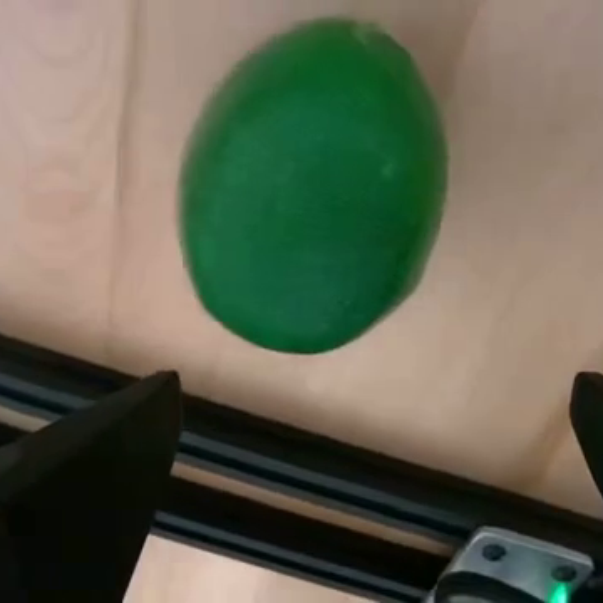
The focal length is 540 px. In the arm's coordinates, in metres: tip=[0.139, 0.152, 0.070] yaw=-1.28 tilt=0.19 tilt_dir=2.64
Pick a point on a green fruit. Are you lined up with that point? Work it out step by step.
Green fruit: pixel (314, 173)
Going straight down, the gripper lands at: (391, 331)
Offset right in the picture ≈ -0.017 m
Offset up in the picture ≈ 0.041 m
Picture right, in the arm's axes = (cos(yaw), sin(yaw)) = (cos(-1.28), sin(-1.28)) = (0.287, -0.958)
Picture up, in the arm's axes = (-sin(yaw), cos(yaw)) = (0.958, 0.287)
Move = offset right × picture right + offset up × picture up = -0.017 × (0.287, -0.958) + 0.041 × (0.958, 0.287) = (0.034, 0.028) m
Goal = tip + move = (0.139, 0.152) + (0.034, 0.028) = (0.173, 0.180) m
Distance to move = √(0.034² + 0.028²) = 0.044 m
Lined up (within 0.02 m)? 0.044 ≥ 0.02, so no
